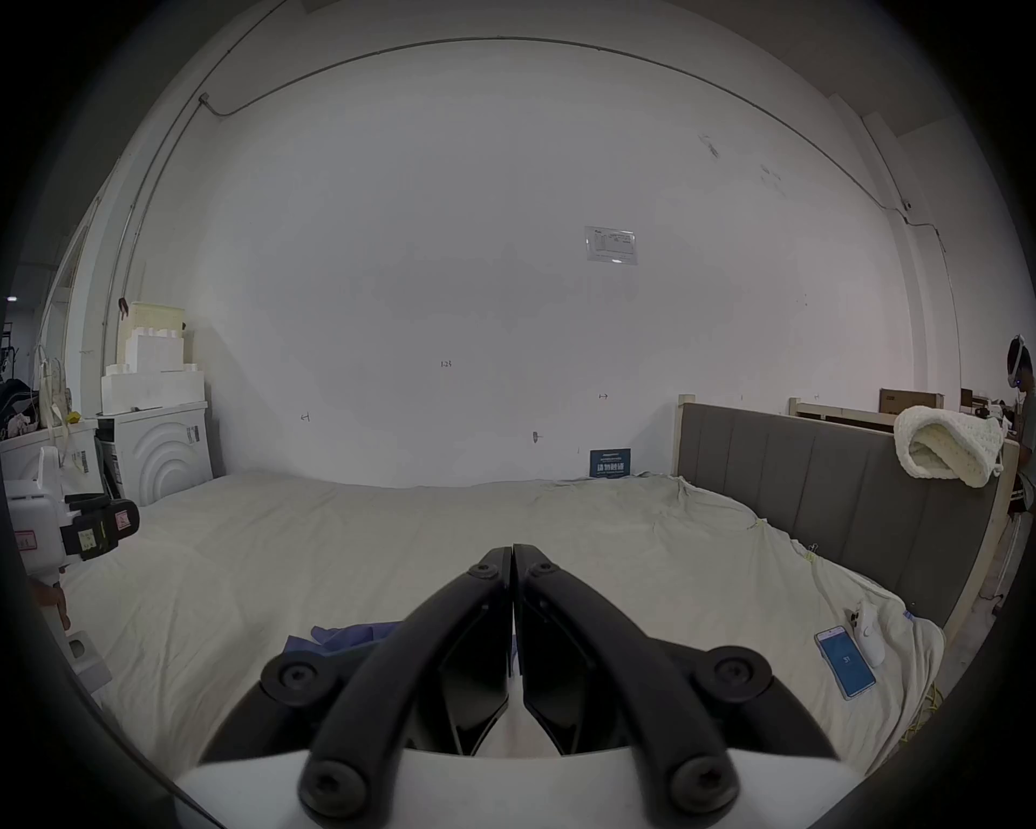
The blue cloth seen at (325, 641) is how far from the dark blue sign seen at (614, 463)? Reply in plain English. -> The blue cloth seen at (325, 641) lies at a distance from the dark blue sign seen at (614, 463) of about 45.0 inches.
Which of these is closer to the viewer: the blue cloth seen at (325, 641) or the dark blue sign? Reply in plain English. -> Of the blue cloth seen at (325, 641) and the dark blue sign, the shallower in depth is the blue cloth.
